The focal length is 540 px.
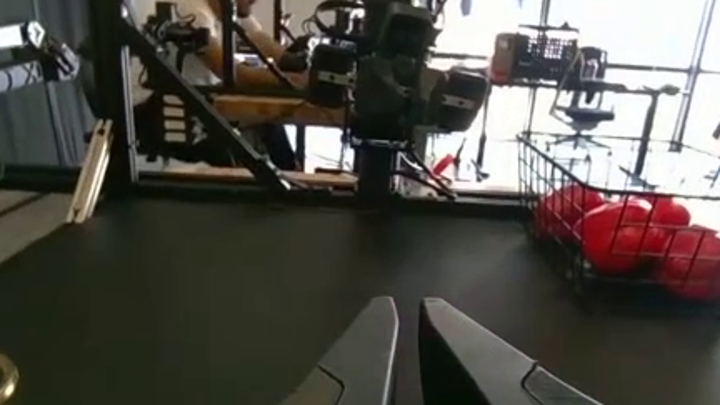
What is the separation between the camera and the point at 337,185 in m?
0.81

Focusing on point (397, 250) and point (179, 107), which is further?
point (179, 107)

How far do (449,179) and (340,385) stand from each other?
2.527 ft

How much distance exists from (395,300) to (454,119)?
213 mm

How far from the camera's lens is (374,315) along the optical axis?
0.09 m

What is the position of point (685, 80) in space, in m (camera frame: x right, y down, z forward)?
(2.233, -0.831, 3.713)

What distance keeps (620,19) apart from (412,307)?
12.404ft

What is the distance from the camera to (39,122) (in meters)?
2.75

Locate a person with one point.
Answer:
[212,5]

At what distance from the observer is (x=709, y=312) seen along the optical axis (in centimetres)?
52.4

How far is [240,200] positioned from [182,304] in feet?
1.03

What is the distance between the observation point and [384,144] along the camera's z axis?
2.447ft

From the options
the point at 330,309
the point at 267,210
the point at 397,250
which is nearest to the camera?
the point at 330,309

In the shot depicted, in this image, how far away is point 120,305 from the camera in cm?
48.2

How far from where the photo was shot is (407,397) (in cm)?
37.9

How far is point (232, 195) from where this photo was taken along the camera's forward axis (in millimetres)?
787

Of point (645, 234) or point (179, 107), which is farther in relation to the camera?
point (179, 107)

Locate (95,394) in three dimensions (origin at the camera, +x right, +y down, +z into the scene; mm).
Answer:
(-183, 133, 367)
